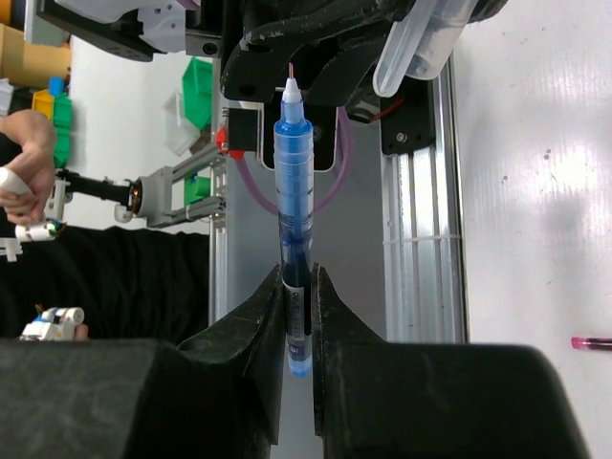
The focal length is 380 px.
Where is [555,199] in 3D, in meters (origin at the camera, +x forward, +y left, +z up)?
(0.328, -0.213, 0.025)

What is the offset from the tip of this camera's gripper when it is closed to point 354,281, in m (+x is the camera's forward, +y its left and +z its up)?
(0.352, -0.060, -0.054)

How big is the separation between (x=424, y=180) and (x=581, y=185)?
6.05 inches

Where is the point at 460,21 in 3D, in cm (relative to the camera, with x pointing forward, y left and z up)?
(6.3, -2.5, 3.5)

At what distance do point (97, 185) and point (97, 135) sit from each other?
1190 mm

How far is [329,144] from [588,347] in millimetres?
274

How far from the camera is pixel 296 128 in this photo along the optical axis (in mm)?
86

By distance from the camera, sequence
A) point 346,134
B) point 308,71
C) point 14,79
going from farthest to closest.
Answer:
point 14,79
point 346,134
point 308,71

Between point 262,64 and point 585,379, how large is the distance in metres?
0.346

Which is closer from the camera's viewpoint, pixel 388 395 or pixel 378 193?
pixel 388 395

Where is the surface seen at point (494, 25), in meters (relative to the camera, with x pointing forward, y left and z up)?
(0.380, -0.186, 0.207)

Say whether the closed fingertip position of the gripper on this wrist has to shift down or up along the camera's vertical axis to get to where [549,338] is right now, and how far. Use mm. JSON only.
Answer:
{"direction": "down", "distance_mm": 78}

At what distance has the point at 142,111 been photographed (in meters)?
2.063

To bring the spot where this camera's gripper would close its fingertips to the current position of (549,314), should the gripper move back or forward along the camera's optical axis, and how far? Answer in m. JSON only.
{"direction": "forward", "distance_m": 0.176}

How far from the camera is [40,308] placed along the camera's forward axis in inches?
32.01

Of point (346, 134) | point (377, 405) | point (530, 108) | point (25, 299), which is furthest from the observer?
point (25, 299)

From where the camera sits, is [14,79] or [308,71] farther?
[14,79]

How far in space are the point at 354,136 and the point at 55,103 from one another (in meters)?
1.999

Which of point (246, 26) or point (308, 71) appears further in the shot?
point (308, 71)

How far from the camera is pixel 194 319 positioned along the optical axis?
3.287 feet

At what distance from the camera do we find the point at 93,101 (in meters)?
1.992

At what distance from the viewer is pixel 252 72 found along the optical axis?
13.9cm

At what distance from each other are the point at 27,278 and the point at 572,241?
0.995 m

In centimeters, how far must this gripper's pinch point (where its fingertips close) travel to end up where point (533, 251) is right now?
28.0

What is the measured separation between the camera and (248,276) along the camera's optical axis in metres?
0.715

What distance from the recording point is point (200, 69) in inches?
42.62

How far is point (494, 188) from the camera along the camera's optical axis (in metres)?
0.370
